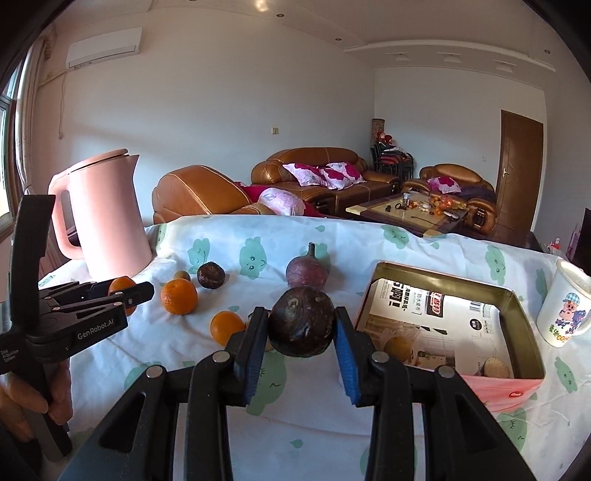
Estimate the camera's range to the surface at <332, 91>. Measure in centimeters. roughly 296.5 centimeters
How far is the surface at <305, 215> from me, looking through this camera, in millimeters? roughly 1454 millimeters
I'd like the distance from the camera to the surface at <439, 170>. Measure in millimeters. roughly 3108 millimeters
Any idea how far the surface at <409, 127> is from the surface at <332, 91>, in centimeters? roughly 166.8 centimeters
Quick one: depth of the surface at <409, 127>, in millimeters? roughly 3468 millimeters
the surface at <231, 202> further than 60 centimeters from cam yes
